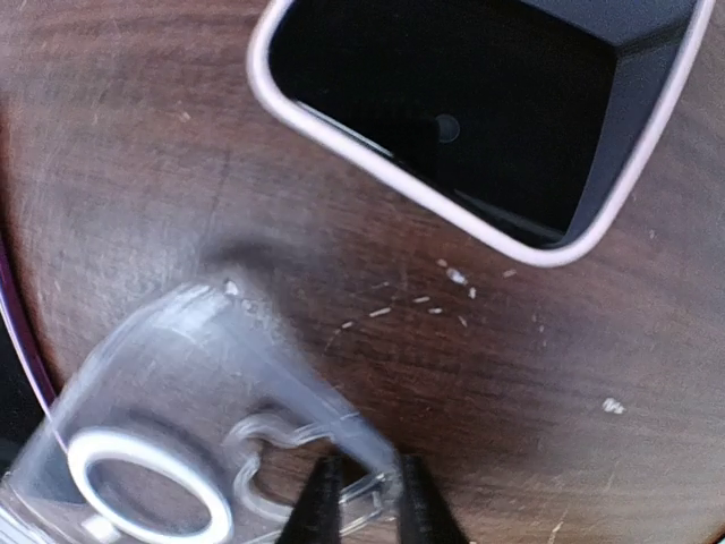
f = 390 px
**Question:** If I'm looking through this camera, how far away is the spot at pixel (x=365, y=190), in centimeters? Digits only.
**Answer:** 7.5

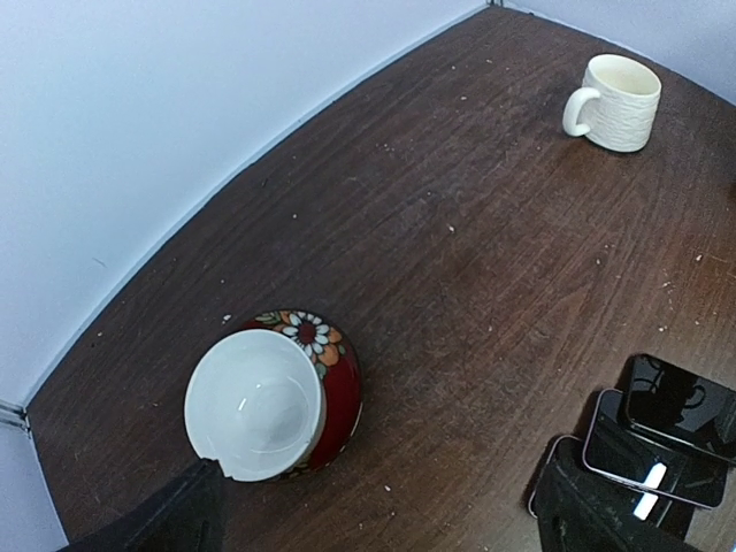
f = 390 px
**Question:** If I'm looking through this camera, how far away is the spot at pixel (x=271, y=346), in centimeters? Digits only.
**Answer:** 29.2

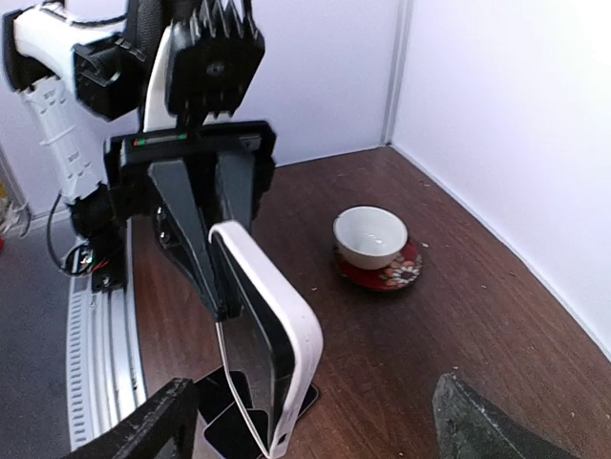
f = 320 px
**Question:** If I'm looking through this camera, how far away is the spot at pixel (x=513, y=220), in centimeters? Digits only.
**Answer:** 60.0

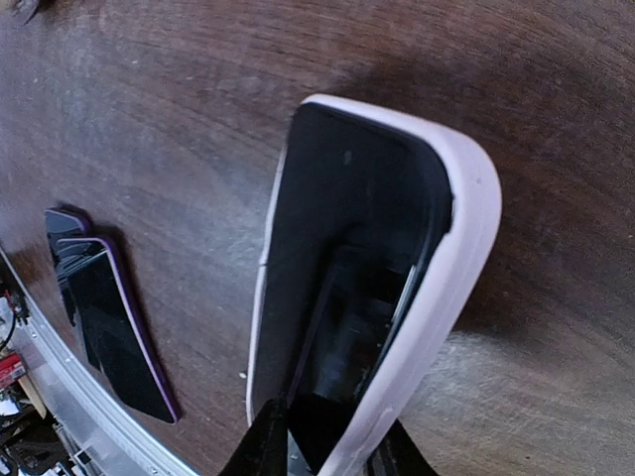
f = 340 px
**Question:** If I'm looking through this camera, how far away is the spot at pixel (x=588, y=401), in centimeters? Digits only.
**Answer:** 8.9

